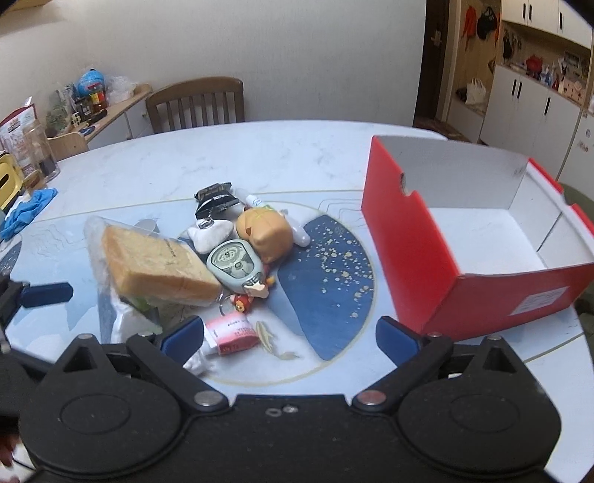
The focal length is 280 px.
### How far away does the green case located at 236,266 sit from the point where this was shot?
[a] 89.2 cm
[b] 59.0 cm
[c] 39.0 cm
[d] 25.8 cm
[d]

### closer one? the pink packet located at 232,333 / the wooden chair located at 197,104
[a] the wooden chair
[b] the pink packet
[b]

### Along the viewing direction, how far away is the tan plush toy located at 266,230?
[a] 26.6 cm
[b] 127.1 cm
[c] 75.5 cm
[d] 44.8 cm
[a]

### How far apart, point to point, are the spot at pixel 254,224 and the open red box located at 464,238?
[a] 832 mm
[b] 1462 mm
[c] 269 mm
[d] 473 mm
[c]

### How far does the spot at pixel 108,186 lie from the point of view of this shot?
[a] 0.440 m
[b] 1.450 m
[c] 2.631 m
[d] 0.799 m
[a]

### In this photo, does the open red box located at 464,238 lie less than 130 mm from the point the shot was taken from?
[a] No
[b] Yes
[a]

